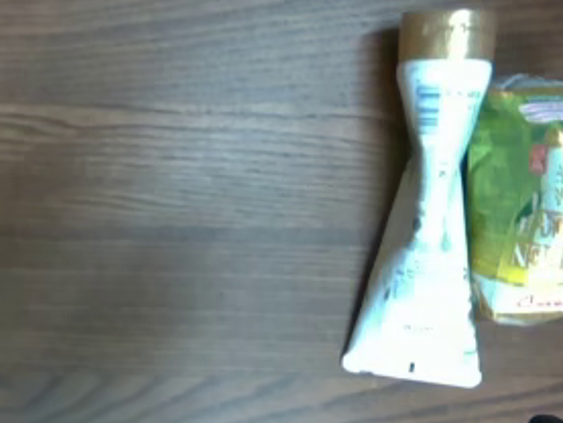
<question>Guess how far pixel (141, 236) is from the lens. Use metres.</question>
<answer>0.390 metres</answer>
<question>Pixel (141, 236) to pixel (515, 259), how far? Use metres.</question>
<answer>0.207 metres</answer>
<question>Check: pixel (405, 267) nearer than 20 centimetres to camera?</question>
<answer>no</answer>
